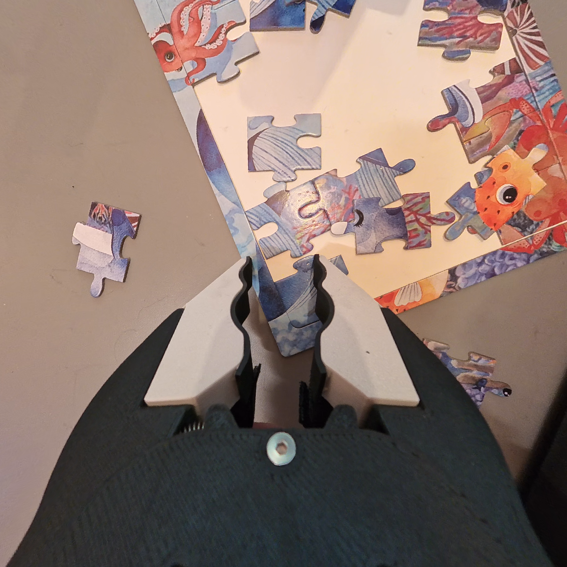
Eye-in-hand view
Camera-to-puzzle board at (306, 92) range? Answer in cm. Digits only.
15.0
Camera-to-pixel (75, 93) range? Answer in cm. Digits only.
15.6
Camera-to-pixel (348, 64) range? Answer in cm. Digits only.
14.8
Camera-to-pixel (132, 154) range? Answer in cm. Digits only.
15.7
